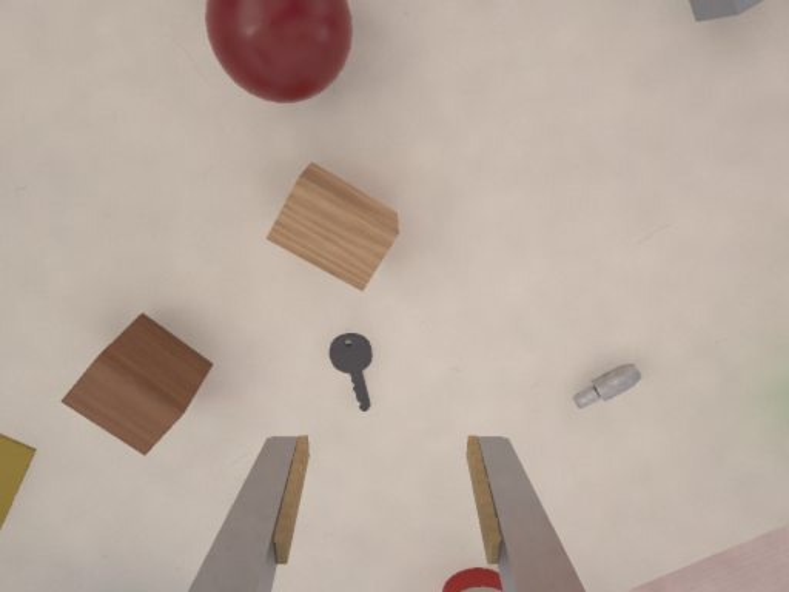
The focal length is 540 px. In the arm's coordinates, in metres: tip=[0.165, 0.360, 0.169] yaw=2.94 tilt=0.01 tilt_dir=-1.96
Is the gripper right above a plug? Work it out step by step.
Plug: at (609, 386)
Going straight down, the gripper lands at: (388, 228)
Gap right in the image ≈ 0.122 m
Gap up in the image ≈ -0.085 m
Image right, in the arm's axes = (cos(yaw), sin(yaw)) = (cos(2.94), sin(2.94)) = (-0.980, 0.200)
Image up, in the arm's axes = (-sin(yaw), cos(yaw)) = (-0.200, -0.980)
Move = gap right × image right + gap up × image up = 0.122 × (-0.980, 0.200) + (-0.085) × (-0.200, -0.980) = (-0.103, 0.108) m
Target = tip + move = (0.165, 0.360) + (-0.103, 0.108) = (0.062, 0.468) m
Distance to move = √((-0.103)² + 0.108²) = 0.149 m
Lined up (within 0.02 m)? 0.149 ≥ 0.02, so no
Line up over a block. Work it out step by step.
Block: at (335, 227)
Going straight down, the gripper lands at: (388, 228)
Gap right in the image ≈ -0.023 m
Gap up in the image ≈ 0.012 m
Image right, in the arm's axes = (cos(yaw), sin(yaw)) = (cos(2.94), sin(2.94)) = (-0.980, 0.200)
Image up, in the arm's axes = (-sin(yaw), cos(yaw)) = (-0.200, -0.980)
Move = gap right × image right + gap up × image up = -0.023 × (-0.980, 0.200) + 0.012 × (-0.200, -0.980) = (0.020, -0.016) m
Target = tip + move = (0.165, 0.360) + (0.020, -0.016) = (0.185, 0.344) m
Distance to move = √(0.020² + (-0.016)²) = 0.026 m
Already lined up (within 0.02 m)? 0.026 ≥ 0.02, so no
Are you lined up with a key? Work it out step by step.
Key: at (353, 363)
Going straight down, the gripper lands at: (388, 228)
Gap right in the image ≈ -0.019 m
Gap up in the image ≈ -0.075 m
Image right, in the arm's axes = (cos(yaw), sin(yaw)) = (cos(2.94), sin(2.94)) = (-0.980, 0.200)
Image up, in the arm's axes = (-sin(yaw), cos(yaw)) = (-0.200, -0.980)
Move = gap right × image right + gap up × image up = -0.019 × (-0.980, 0.200) + (-0.075) × (-0.200, -0.980) = (0.034, 0.070) m
Target = tip + move = (0.165, 0.360) + (0.034, 0.070) = (0.199, 0.430) m
Distance to move = √(0.034² + 0.070²) = 0.078 m
Lined up (within 0.02 m)? 0.078 ≥ 0.02, so no
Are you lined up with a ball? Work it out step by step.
Ball: at (281, 45)
Going straight down, the gripper lands at: (388, 228)
Gap right in the image ≈ -0.037 m
Gap up in the image ≈ 0.082 m
Image right, in the arm's axes = (cos(yaw), sin(yaw)) = (cos(2.94), sin(2.94)) = (-0.980, 0.200)
Image up, in the arm's axes = (-sin(yaw), cos(yaw)) = (-0.200, -0.980)
Move = gap right × image right + gap up × image up = -0.037 × (-0.980, 0.200) + 0.082 × (-0.200, -0.980) = (0.020, -0.088) m
Target = tip + move = (0.165, 0.360) + (0.020, -0.088) = (0.185, 0.272) m
Distance to move = √(0.020² + (-0.088)²) = 0.090 m
Lined up (within 0.02 m)? 0.090 ≥ 0.02, so no
